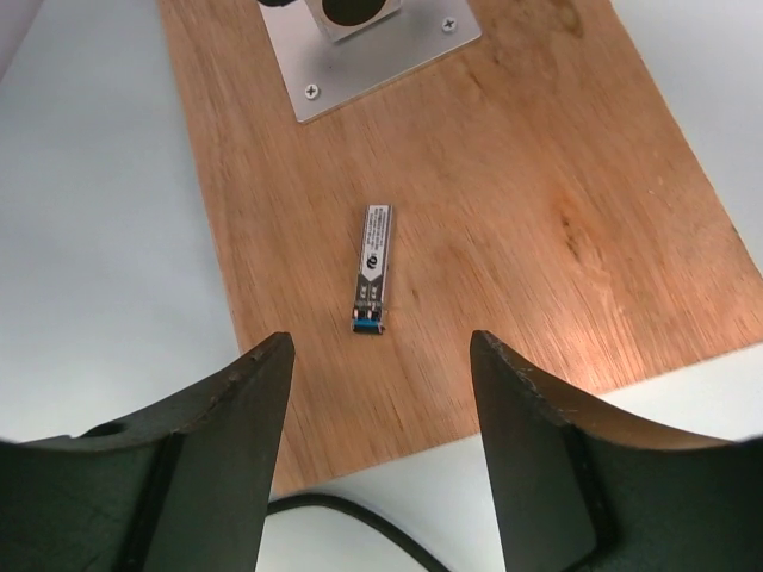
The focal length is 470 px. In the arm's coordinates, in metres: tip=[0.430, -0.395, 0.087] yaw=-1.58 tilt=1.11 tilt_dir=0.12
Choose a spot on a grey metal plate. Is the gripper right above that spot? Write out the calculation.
Grey metal plate: pixel (346, 68)
Going straight down, the gripper lands at: (415, 357)
Offset right in the picture: about -0.031 m
Offset up in the picture: about 0.146 m
Picture right, in the arm's axes = (cos(yaw), sin(yaw)) = (cos(-1.58), sin(-1.58)) = (-0.009, -1.000)
Picture up, in the arm's axes = (-sin(yaw), cos(yaw)) = (1.000, -0.009)
Move = offset right * picture right + offset up * picture up = -0.031 * (-0.009, -1.000) + 0.146 * (1.000, -0.009) = (0.146, 0.030) m
Target = tip + move = (0.430, -0.395) + (0.146, 0.030) = (0.576, -0.365) m
Length of the move = sqrt(0.146^2 + 0.030^2) = 0.149 m
Lined up (within 0.02 m)? 0.149 >= 0.02, so no
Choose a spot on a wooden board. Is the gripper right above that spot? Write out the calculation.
Wooden board: pixel (563, 225)
Going straight down, the gripper lands at: (415, 357)
Offset right in the picture: about 0.066 m
Offset up in the picture: about 0.055 m
Picture right, in the arm's axes = (cos(yaw), sin(yaw)) = (cos(-1.58), sin(-1.58)) = (-0.009, -1.000)
Picture up, in the arm's axes = (-sin(yaw), cos(yaw)) = (1.000, -0.009)
Move = offset right * picture right + offset up * picture up = 0.066 * (-0.009, -1.000) + 0.055 * (1.000, -0.009) = (0.054, -0.066) m
Target = tip + move = (0.430, -0.395) + (0.054, -0.066) = (0.484, -0.461) m
Length of the move = sqrt(0.054^2 + (-0.066)^2) = 0.085 m
Lined up (within 0.02 m)? 0.085 >= 0.02, so no
